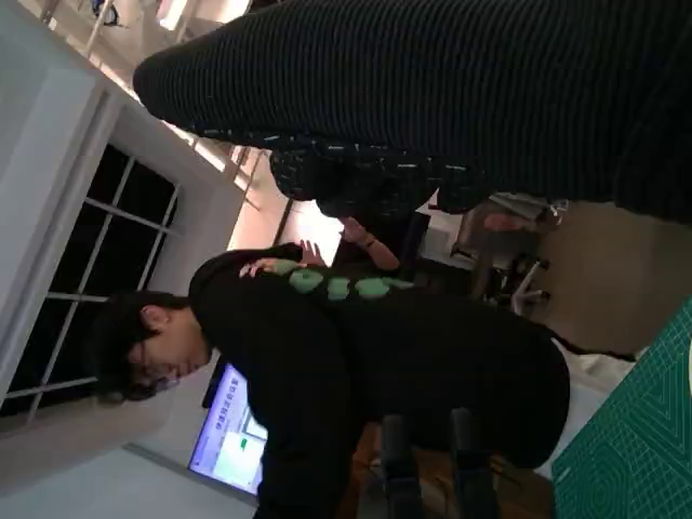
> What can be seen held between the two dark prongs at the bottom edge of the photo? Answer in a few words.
Nothing that can be seen
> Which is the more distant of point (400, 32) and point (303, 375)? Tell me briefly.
Farther: point (303, 375)
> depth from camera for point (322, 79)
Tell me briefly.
Looks like 7.4 cm.
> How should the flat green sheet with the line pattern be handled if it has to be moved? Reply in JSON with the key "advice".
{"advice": "Clear anything off it first, then lift it by its edges and keep it flat so it does not crease."}
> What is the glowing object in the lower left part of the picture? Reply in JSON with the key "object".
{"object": "lit display screen"}
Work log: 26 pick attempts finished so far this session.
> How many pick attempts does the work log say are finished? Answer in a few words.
26 pick attempts
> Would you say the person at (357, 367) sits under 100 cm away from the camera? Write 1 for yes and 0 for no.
1
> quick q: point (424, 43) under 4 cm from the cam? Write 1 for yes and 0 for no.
0
